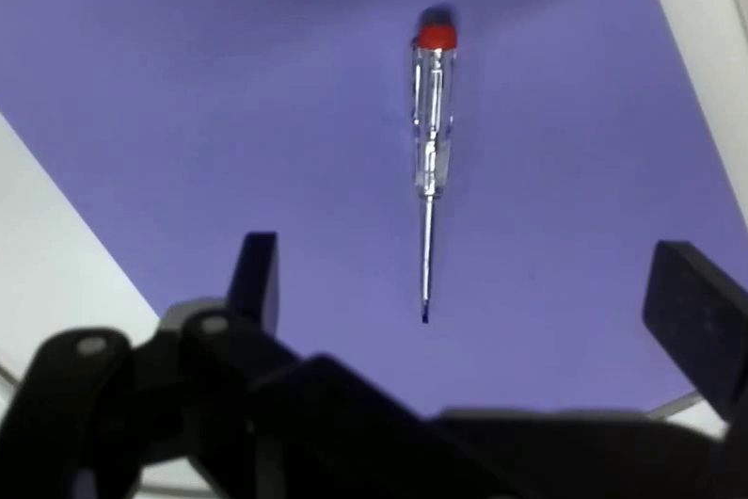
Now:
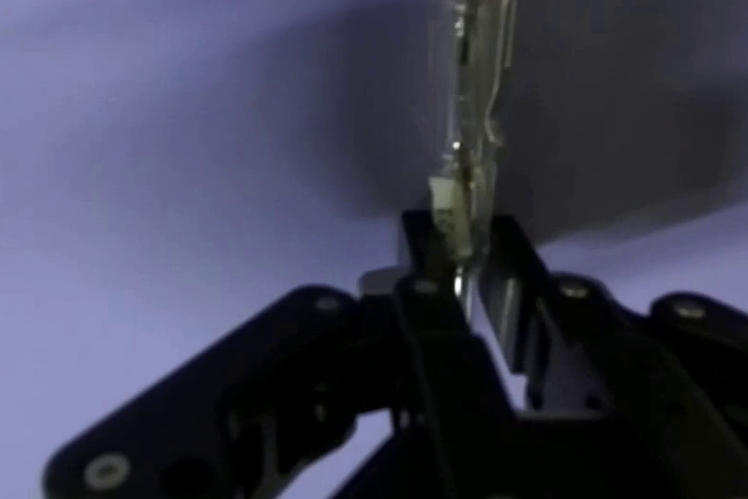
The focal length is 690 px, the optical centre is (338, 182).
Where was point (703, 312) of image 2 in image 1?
on the gripper
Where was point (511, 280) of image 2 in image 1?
on the gripper
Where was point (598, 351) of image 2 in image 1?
on the gripper
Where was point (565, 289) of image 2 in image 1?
on the gripper
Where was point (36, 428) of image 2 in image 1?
hidden
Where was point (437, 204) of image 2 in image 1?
moved
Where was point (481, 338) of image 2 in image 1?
on the gripper
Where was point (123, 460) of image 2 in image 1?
on the gripper
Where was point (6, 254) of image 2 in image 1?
[240, 225]
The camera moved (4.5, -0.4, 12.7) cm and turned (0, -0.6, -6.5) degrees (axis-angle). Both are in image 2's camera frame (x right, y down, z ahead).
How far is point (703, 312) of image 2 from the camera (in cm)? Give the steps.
Same point in image 1: it moves with the camera, so can't triangulate
Depth ≈ 11.9 cm
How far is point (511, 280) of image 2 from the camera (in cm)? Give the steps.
Same point in image 1: it moves with the camera, so can't triangulate
Depth ≈ 14.2 cm
